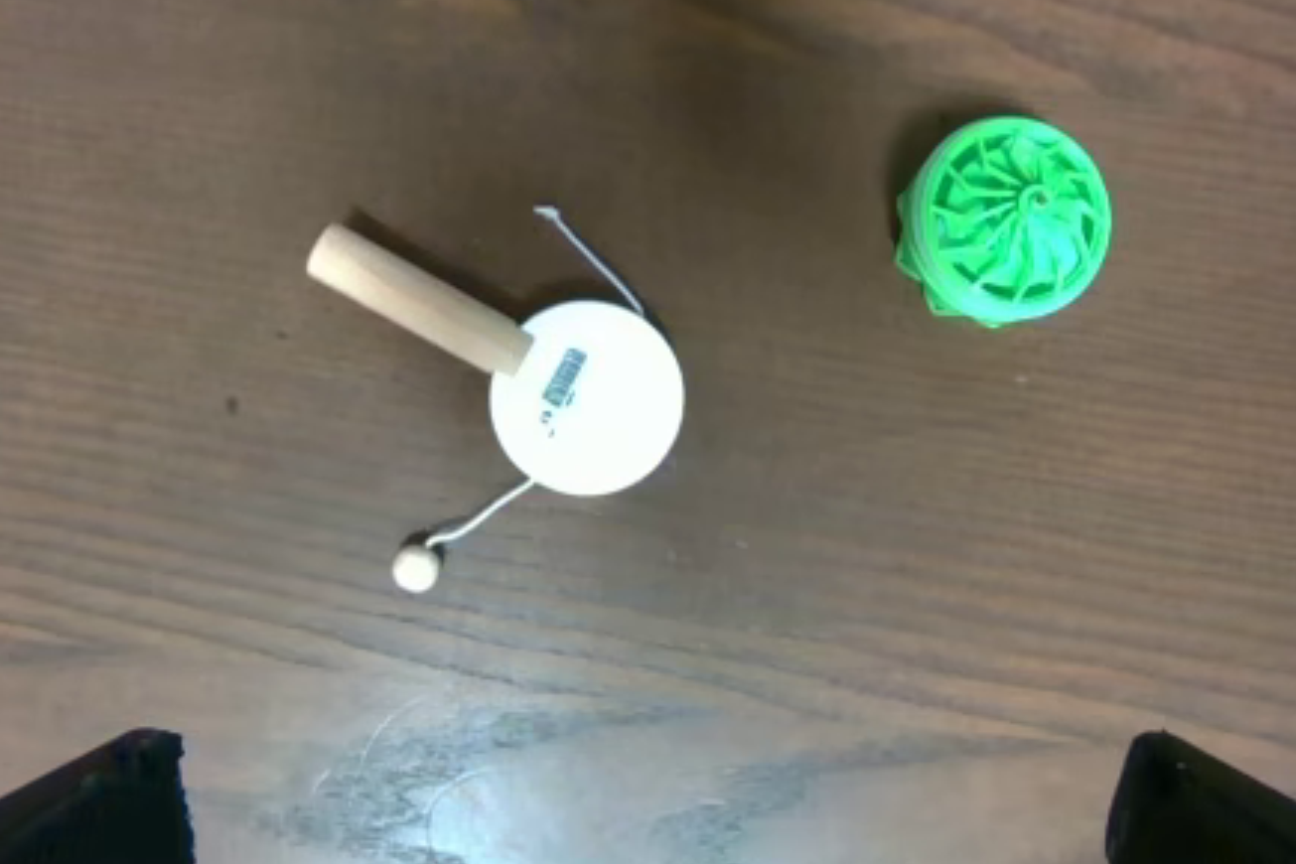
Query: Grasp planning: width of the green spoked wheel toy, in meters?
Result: 0.052 meters.
